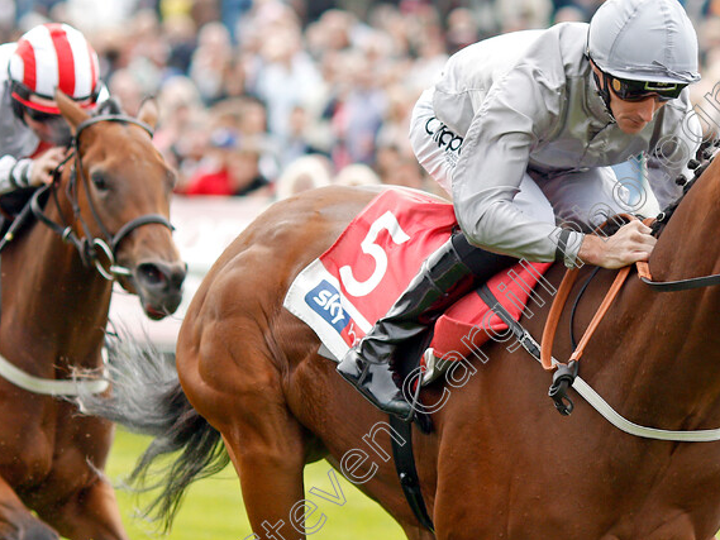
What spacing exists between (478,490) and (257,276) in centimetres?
200

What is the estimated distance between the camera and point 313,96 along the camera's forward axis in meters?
24.6

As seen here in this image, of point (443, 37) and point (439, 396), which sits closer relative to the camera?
point (439, 396)

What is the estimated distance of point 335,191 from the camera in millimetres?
9363

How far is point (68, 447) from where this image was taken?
983 centimetres

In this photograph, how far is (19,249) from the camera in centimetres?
1014

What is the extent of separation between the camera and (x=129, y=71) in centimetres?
2734

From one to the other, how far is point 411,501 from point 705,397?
1.59 meters

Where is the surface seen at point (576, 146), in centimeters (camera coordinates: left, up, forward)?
(-59, 34, 732)

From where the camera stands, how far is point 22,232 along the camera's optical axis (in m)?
10.2

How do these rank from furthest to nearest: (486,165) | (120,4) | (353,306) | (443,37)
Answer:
(120,4), (443,37), (353,306), (486,165)

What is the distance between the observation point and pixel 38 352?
9867mm

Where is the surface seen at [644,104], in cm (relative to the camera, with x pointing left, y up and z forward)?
(-71, 41, 663)

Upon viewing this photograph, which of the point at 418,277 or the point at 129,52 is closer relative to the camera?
the point at 418,277

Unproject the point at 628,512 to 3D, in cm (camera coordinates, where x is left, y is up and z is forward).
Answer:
(-67, -60, 664)

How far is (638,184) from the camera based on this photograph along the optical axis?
816cm

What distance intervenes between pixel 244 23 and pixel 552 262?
23249 millimetres

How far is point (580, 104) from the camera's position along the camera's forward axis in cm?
704

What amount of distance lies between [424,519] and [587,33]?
1732 mm

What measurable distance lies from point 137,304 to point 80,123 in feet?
22.9

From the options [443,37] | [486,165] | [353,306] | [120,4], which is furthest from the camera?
[120,4]

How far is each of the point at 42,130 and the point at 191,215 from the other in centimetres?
923
